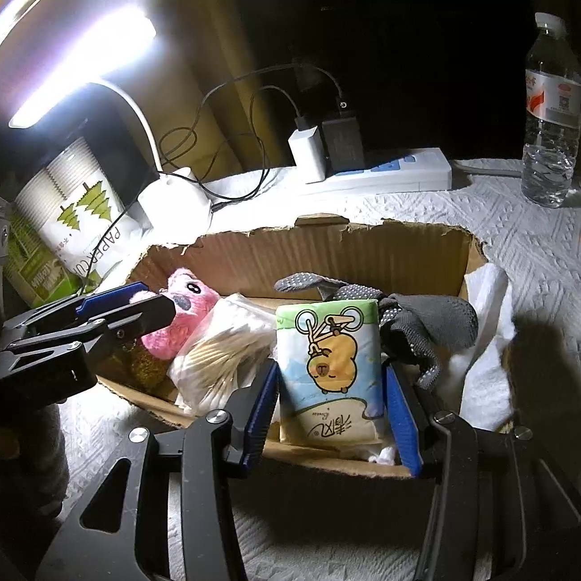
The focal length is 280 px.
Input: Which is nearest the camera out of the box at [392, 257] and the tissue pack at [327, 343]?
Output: The tissue pack is nearer.
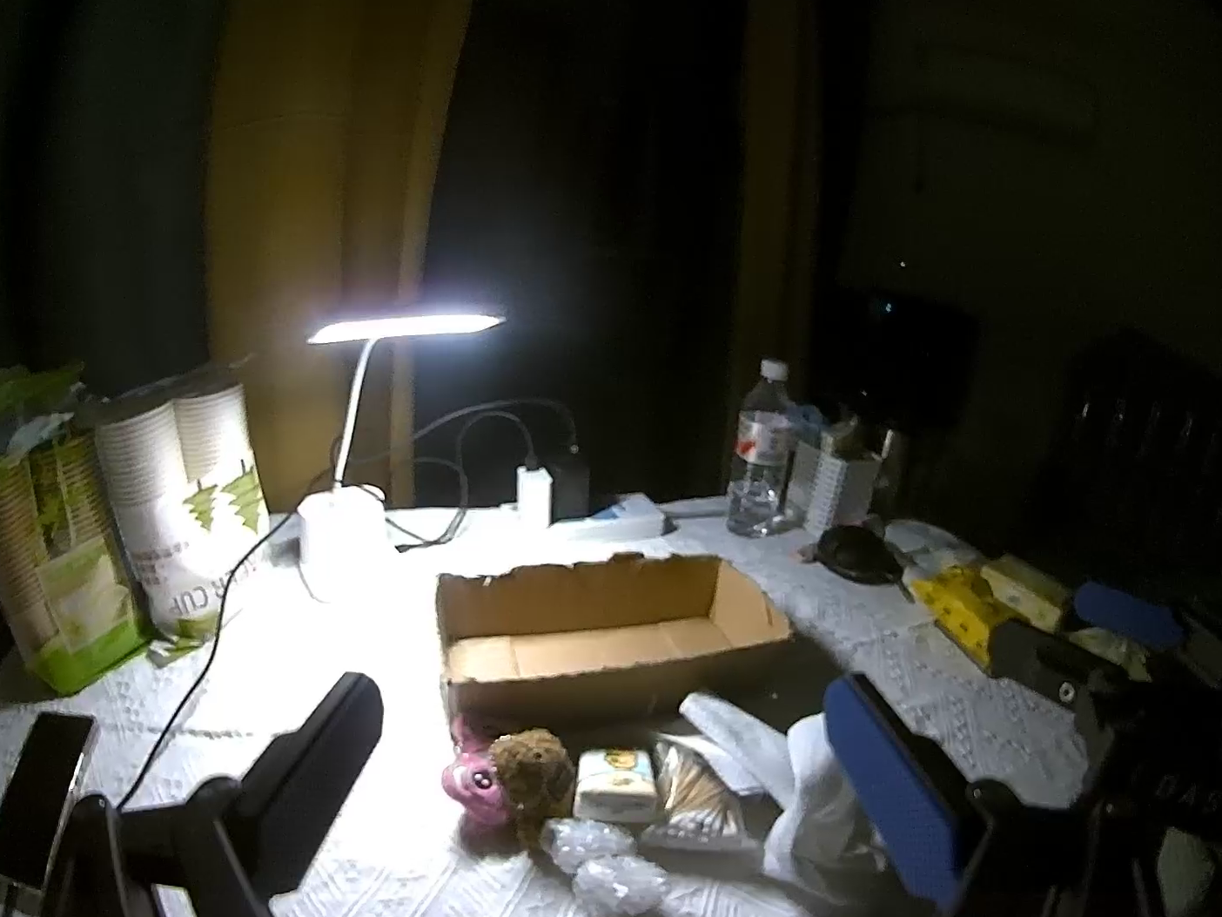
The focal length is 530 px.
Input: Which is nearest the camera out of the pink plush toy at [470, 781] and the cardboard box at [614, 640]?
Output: The pink plush toy is nearer.
